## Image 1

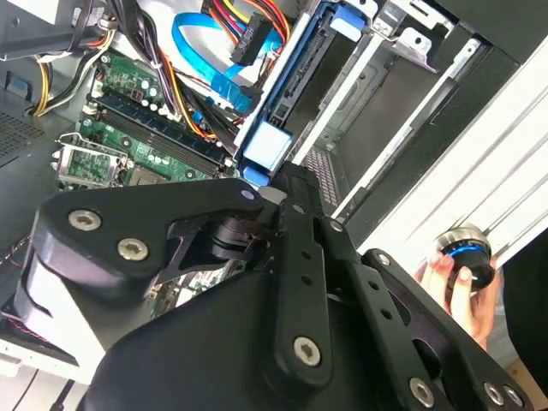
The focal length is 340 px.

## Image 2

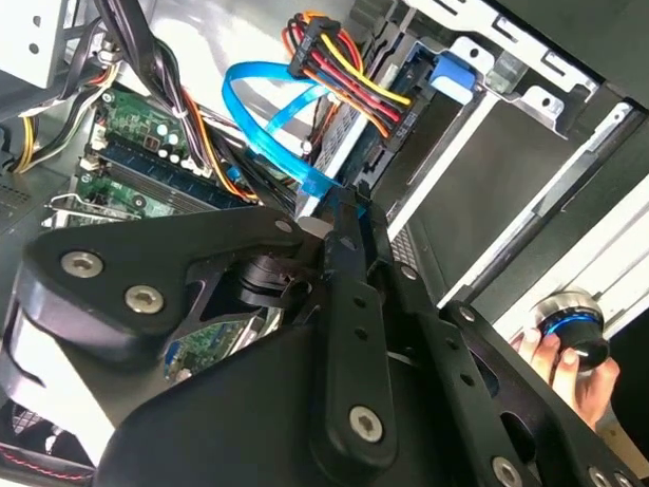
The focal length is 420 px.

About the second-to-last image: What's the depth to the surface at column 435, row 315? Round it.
10 cm, roughly.

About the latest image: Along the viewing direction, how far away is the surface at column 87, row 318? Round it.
Depth: 6 cm.

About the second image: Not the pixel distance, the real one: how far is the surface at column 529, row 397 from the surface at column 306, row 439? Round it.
My estimate is 6 cm.

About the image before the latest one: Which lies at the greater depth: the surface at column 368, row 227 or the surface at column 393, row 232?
The surface at column 393, row 232 sits farther back.

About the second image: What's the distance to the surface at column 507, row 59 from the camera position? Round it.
Around 16 cm.

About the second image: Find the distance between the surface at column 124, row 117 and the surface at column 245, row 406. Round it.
Around 30 cm.

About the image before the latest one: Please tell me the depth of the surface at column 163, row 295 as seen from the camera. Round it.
The depth is 44 cm.

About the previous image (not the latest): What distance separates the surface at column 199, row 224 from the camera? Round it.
I'd estimate 10 cm.

